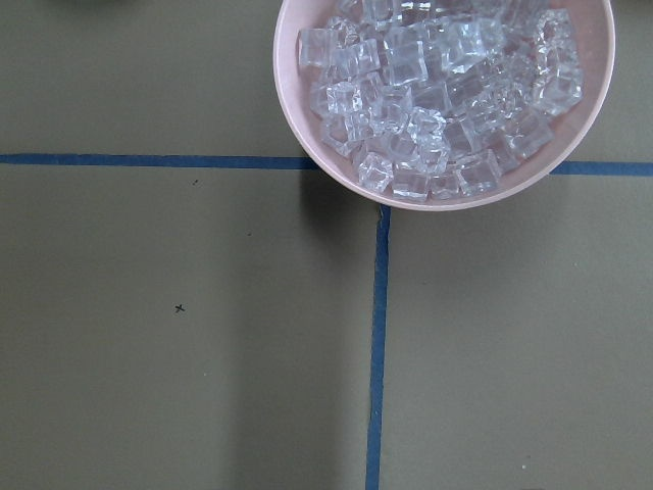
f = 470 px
Please tell me the depth of the point at 39,356 as seen from the camera. (in inches) 16.2 inches
Tell me how far into the scene the point at 439,99 sits, measured from the camera. (in inches) 12.5 inches
From where this photo was taken, how far away is the point at 153,443, in inches? 15.6 inches
what depth is the point at 81,461 at
(in inches) 15.8 inches
Please tell me the depth of the point at 154,432 as seen from the camera. (in inches) 15.6 inches
